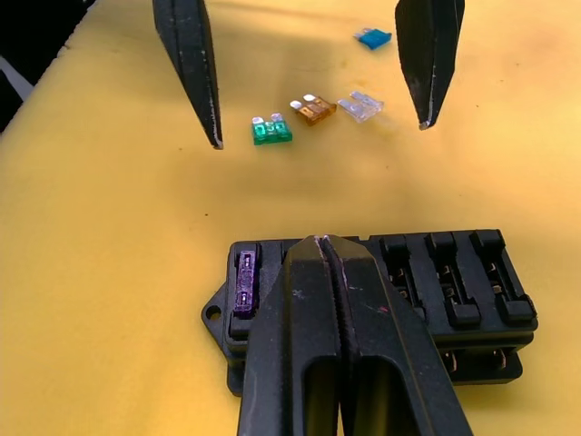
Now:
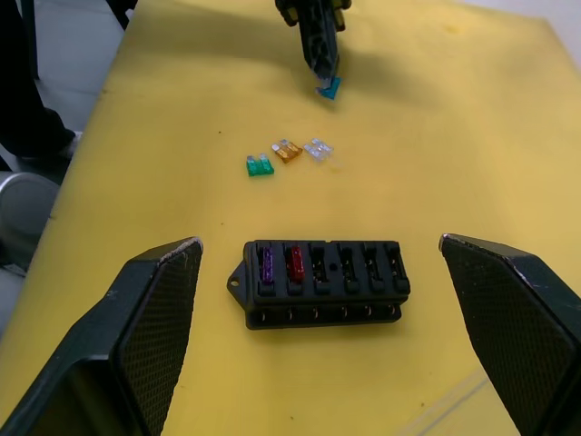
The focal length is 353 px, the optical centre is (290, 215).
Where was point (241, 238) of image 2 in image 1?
[235, 235]
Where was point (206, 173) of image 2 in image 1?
[192, 142]
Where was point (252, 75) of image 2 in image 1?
[269, 19]
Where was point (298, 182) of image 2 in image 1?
[328, 151]
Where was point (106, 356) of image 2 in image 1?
on the gripper
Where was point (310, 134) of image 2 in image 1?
[348, 86]
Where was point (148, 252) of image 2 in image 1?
on the gripper
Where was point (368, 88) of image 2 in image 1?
hidden
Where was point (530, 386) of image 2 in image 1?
on the gripper
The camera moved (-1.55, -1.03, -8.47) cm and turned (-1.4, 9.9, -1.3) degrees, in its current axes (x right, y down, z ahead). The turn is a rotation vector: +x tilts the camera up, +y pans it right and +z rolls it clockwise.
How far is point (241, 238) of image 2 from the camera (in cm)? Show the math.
Same point in image 1: (235, 235)
Lens distortion: small
With the camera's turn undone = (235, 235) rotated by (1.4, -9.9, 1.3) degrees = (170, 225)
Shift in x = 170 - 241 = -71 px
Pixels from centre = 170 - 290 = -120 px
Depth = (focal length × move right - pixels from centre × move ahead) / shift = (353 × (-1.55) - (-120) × (-8.47)) / (-71) = (-547.15 - 1016.4) / (-71) = -1563.55 / (-71) = 22.0 cm
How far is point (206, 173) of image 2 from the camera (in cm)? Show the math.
Same point in image 1: (192, 142)
Lens distortion: small
With the camera's turn undone = (192, 142) rotated by (1.4, -9.9, 1.3) degrees = (123, 125)
Shift in x = 123 - 206 = -83 px
Pixels from centre = 123 - 290 = -167 px
Depth = (focal length × move right - pixels from centre × move ahead) / shift = (353 × (-1.55) - (-167) × (-8.47)) / (-83) = (-547.15 - 1414.49) / (-83) = -1961.64 / (-83) = 23.6 cm
